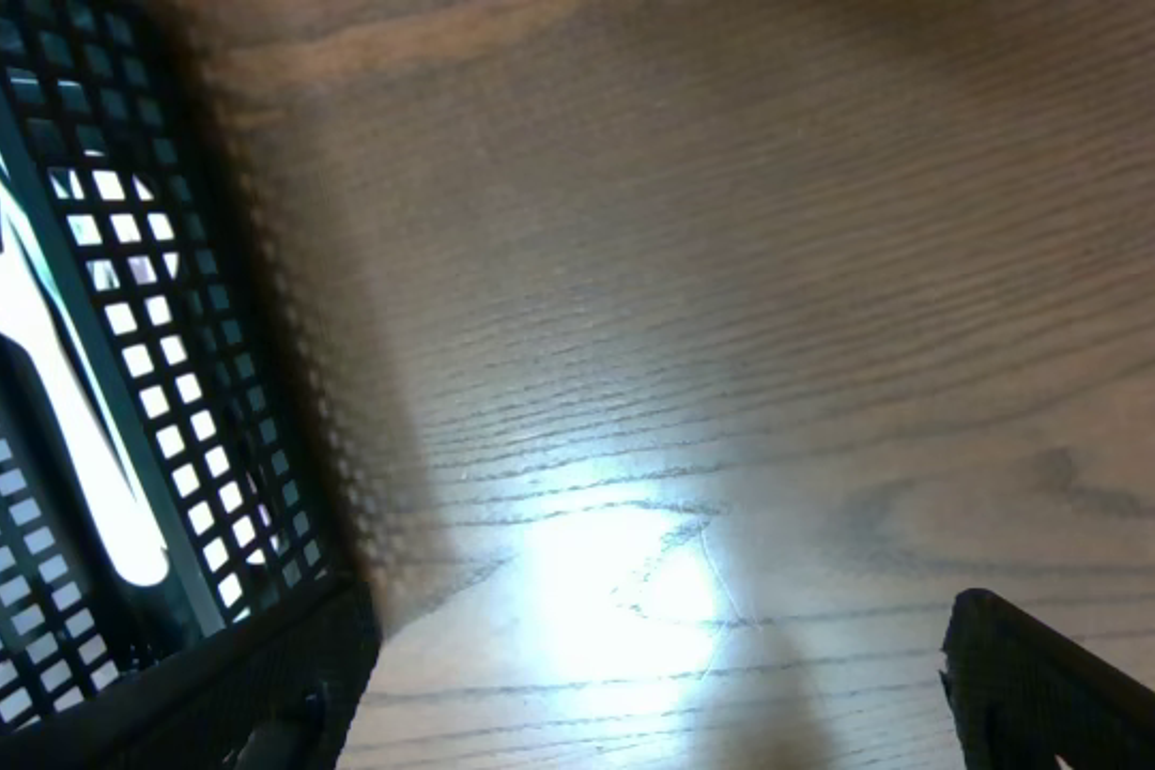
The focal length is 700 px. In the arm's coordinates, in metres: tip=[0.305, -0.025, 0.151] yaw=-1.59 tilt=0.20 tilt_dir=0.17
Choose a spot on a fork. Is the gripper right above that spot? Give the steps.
Fork: pixel (11, 309)
Spot straight below the gripper: (675, 376)
Error right in the image ~ -0.243 m
Error up in the image ~ 0.023 m
Image right, in the arm's axes = (cos(yaw), sin(yaw)) = (cos(-1.59), sin(-1.59)) = (-0.019, -1.000)
Image up, in the arm's axes = (-sin(yaw), cos(yaw)) = (1.000, -0.019)
Move = error right * image right + error up * image up = -0.243 * (-0.019, -1.000) + 0.023 * (1.000, -0.019) = (0.028, 0.243) m
Goal = tip + move = (0.305, -0.025) + (0.028, 0.243) = (0.333, 0.218) m
Distance to move = sqrt(0.028**2 + 0.243**2) = 0.245 m
Lined up (within 0.02 m)? 0.245 >= 0.02, so no
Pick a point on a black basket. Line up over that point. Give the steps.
Black basket: pixel (93, 150)
Spot straight below the gripper: (675, 376)
Error right in the image ~ -0.161 m
Error up in the image ~ 0.075 m
Image right, in the arm's axes = (cos(yaw), sin(yaw)) = (cos(-1.59), sin(-1.59)) = (-0.019, -1.000)
Image up, in the arm's axes = (-sin(yaw), cos(yaw)) = (1.000, -0.019)
Move = error right * image right + error up * image up = -0.161 * (-0.019, -1.000) + 0.075 * (1.000, -0.019) = (0.078, 0.160) m
Goal = tip + move = (0.305, -0.025) + (0.078, 0.160) = (0.383, 0.135) m
Distance to move = sqrt(0.078**2 + 0.160**2) = 0.178 m
Lined up before moving (within 0.02 m)? 0.178 >= 0.02, so no
